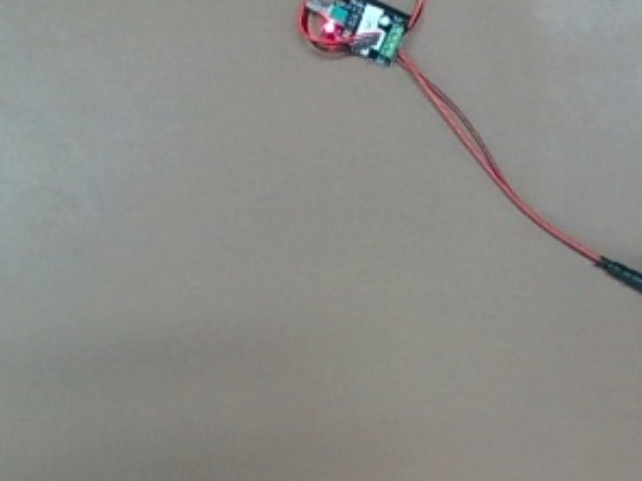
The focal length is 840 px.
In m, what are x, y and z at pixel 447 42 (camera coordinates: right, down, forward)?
(0.083, -0.128, 0.551)

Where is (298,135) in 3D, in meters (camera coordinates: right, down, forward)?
(-0.014, -0.069, 0.570)

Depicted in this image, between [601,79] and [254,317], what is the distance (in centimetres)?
28.1

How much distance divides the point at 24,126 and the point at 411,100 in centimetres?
26.2

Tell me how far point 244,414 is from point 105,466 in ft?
0.363

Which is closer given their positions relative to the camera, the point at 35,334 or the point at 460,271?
the point at 460,271

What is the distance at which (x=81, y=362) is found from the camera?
60.8cm

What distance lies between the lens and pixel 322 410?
0.585 m

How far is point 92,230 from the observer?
597 millimetres

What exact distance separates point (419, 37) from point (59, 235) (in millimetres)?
280

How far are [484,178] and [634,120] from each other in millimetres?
104

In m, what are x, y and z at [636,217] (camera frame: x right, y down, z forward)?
(0.209, -0.015, 0.542)

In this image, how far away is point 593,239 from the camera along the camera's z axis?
547mm

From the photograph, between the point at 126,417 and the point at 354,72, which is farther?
the point at 126,417

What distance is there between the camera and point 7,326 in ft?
2.010

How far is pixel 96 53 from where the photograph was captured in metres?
0.585

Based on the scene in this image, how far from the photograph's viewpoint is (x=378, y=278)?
0.571 metres

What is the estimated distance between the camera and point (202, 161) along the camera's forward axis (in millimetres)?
582

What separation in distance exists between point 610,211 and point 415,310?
0.480 ft

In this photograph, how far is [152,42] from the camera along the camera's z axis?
1.899 ft
